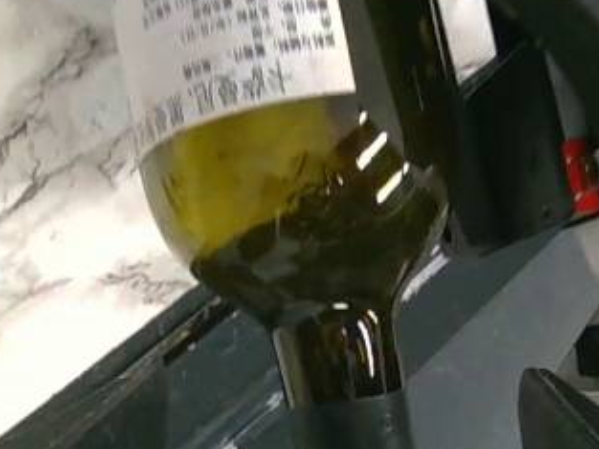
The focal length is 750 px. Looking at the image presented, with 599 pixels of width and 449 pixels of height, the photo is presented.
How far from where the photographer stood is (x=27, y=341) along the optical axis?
1.016 ft

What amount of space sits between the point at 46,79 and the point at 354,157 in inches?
6.68

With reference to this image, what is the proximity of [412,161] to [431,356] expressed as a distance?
1.037 ft

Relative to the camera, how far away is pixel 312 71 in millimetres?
150

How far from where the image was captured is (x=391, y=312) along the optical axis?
0.545 ft

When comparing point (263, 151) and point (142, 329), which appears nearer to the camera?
point (263, 151)

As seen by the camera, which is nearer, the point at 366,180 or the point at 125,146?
the point at 366,180

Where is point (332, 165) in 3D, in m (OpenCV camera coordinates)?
(0.007, -0.012, 0.152)

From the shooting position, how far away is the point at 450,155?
0.172m

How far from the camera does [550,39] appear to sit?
14.8 centimetres

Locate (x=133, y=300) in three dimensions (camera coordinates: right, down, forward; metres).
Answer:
(-0.071, 0.033, 0.331)

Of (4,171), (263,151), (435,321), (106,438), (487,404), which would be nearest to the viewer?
(106,438)

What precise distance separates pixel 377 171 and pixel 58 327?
205mm

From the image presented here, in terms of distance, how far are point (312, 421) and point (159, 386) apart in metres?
0.036

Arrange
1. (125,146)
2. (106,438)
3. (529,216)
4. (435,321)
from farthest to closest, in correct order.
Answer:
(435,321) → (125,146) → (529,216) → (106,438)

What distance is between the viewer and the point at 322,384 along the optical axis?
0.519 feet

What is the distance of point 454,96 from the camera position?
177 mm

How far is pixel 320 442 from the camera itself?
0.158 meters

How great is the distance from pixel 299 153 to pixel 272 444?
285 mm

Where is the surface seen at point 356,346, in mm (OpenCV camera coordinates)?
(12, 26, 158)

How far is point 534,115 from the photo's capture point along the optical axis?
0.660 feet

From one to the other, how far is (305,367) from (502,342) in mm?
361

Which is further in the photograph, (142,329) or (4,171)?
(142,329)
